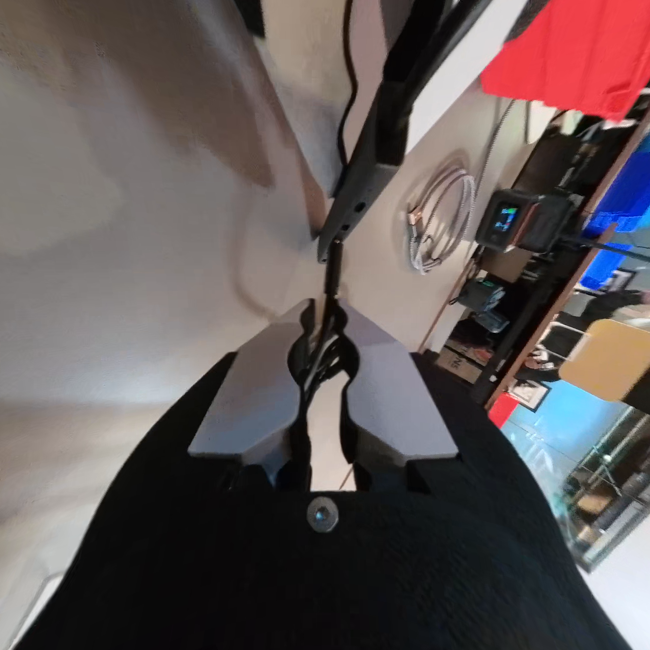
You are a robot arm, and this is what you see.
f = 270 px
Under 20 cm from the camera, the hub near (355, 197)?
yes
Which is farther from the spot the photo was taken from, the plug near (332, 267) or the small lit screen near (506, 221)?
the small lit screen
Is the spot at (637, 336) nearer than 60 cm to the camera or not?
no
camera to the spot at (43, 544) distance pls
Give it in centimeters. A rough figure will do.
about 15 cm
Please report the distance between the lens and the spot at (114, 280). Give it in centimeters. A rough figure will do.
about 11 cm
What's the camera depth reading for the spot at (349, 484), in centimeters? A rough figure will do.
about 64 cm
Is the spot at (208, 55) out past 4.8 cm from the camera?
yes
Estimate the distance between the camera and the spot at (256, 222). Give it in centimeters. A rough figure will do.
about 15 cm
